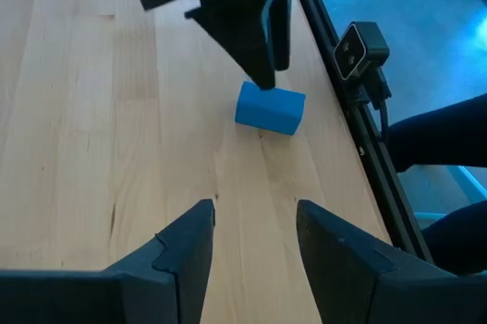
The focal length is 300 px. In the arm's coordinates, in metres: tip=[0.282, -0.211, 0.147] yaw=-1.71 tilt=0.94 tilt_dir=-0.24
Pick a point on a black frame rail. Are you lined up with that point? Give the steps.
Black frame rail: pixel (402, 226)
Spot straight below the gripper: (213, 295)
Offset right in the picture ≈ 0.166 m
Offset up in the picture ≈ 0.057 m
Picture right, in the arm's axes = (cos(yaw), sin(yaw)) = (cos(-1.71), sin(-1.71)) = (-0.139, -0.990)
Picture up, in the arm's axes = (-sin(yaw), cos(yaw)) = (0.990, -0.139)
Move = offset right × picture right + offset up × picture up = 0.166 × (-0.139, -0.990) + 0.057 × (0.990, -0.139) = (0.033, -0.172) m
Target = tip + move = (0.282, -0.211) + (0.033, -0.172) = (0.315, -0.383) m
Length of the move = √(0.033² + (-0.172)²) = 0.175 m
Lined up (within 0.02 m)? 0.175 ≥ 0.02, so no
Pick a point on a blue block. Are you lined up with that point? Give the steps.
Blue block: pixel (271, 108)
Spot straight below the gripper: (213, 295)
Offset right in the picture ≈ 0.046 m
Offset up in the picture ≈ 0.155 m
Picture right, in the arm's axes = (cos(yaw), sin(yaw)) = (cos(-1.71), sin(-1.71)) = (-0.139, -0.990)
Picture up, in the arm's axes = (-sin(yaw), cos(yaw)) = (0.990, -0.139)
Move = offset right × picture right + offset up × picture up = 0.046 × (-0.139, -0.990) + 0.155 × (0.990, -0.139) = (0.147, -0.067) m
Target = tip + move = (0.282, -0.211) + (0.147, -0.067) = (0.429, -0.278) m
Length of the move = √(0.147² + (-0.067)²) = 0.162 m
Lined up (within 0.02 m)? 0.162 ≥ 0.02, so no
